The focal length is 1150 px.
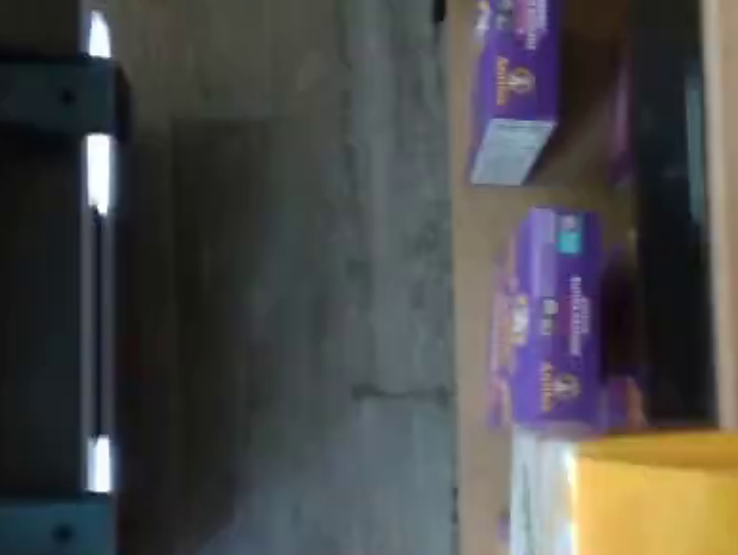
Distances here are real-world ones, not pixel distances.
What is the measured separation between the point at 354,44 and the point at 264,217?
0.17 metres

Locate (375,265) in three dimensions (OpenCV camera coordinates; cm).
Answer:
(0.6, -1.1, 101.1)

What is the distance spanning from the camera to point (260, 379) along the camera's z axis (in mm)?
994

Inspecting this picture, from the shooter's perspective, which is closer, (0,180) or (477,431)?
(0,180)

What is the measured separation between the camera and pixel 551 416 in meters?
0.72

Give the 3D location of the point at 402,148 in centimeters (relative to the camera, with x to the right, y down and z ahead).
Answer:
(3.0, -11.4, 102.8)

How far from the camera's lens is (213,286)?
3.296ft

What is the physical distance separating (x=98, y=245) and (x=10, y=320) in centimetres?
7.0

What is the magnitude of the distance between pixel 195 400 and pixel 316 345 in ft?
0.37

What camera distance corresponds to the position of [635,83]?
34.0cm

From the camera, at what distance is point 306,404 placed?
0.99 m

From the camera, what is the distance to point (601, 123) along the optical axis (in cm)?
95.9

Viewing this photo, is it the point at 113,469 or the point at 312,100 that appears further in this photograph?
the point at 312,100

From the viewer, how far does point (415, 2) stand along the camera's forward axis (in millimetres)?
1049

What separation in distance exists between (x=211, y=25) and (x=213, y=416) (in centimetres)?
34.0

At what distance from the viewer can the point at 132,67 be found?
1032 mm

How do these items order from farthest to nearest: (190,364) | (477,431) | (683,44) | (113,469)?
1. (190,364)
2. (477,431)
3. (113,469)
4. (683,44)

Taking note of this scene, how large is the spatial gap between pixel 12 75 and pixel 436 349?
1.508 feet

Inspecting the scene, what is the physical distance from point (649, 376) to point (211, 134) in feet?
2.45

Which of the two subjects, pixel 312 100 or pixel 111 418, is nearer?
pixel 111 418

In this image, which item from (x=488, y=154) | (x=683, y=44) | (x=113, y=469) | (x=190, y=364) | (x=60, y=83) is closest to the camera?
(x=683, y=44)

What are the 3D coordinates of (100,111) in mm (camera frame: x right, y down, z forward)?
(-147, -90, 658)

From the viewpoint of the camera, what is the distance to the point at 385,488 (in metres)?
0.98
